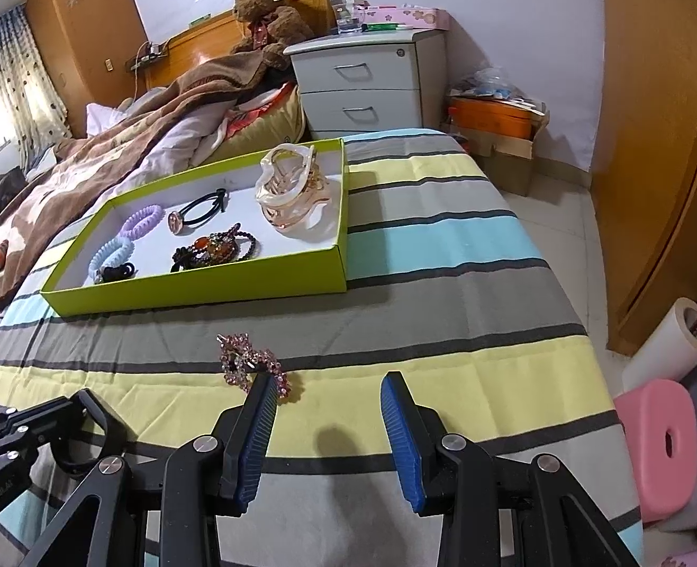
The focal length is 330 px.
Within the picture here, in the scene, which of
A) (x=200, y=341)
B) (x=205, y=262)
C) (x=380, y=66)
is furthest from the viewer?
(x=380, y=66)

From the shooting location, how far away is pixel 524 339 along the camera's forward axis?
145 mm

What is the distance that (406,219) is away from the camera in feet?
0.731

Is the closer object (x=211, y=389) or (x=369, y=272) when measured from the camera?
(x=211, y=389)

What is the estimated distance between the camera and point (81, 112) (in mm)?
1441

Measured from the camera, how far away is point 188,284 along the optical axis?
0.582 feet

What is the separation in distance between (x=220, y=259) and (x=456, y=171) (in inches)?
8.02

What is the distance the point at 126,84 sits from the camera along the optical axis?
4.774 feet

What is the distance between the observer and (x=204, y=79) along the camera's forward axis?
2.884 feet

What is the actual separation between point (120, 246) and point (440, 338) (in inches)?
11.79

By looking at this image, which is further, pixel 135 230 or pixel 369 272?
pixel 135 230

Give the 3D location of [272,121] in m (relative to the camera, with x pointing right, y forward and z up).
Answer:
(-0.222, 0.888, 0.497)

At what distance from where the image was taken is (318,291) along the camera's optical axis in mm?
184

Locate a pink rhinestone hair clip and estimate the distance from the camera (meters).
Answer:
(250, 360), 0.150 meters

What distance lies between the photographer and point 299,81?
0.864 m

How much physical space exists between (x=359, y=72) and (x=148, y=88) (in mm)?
1739

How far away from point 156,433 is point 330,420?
0.311 feet

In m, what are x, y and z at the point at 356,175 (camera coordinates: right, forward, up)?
(0.008, 0.275, 0.095)
